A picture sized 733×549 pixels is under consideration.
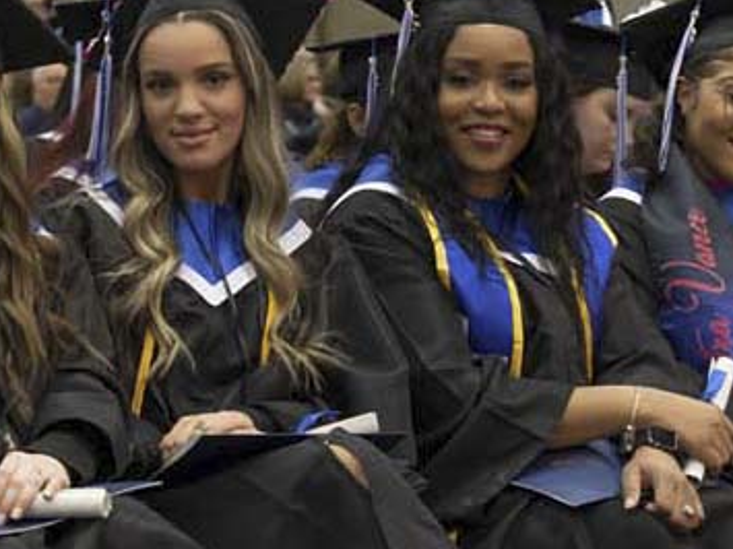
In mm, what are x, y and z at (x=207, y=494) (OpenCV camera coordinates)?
(-239, 330, 3693)

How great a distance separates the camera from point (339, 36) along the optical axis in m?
14.5

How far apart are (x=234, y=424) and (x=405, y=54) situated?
31.0 inches

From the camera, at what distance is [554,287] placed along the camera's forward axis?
14.0ft

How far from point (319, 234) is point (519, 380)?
46 cm

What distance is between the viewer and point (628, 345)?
422 cm

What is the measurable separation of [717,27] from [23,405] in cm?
148

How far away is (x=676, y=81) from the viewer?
4.48 metres

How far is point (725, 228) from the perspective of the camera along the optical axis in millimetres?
4388

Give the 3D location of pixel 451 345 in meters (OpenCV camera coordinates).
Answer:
(0.14, 0.12, 4.08)

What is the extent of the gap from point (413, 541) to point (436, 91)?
100 cm

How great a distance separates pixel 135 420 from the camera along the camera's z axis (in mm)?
3936

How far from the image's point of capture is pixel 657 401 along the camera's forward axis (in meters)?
4.03

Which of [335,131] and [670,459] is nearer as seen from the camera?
[670,459]

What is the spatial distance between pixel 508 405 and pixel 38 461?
82 centimetres

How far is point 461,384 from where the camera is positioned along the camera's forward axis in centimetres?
401

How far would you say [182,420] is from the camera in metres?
3.98

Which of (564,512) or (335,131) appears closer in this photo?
(564,512)

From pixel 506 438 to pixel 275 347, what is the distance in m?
0.41

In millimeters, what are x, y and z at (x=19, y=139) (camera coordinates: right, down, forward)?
(-563, -219, 3973)
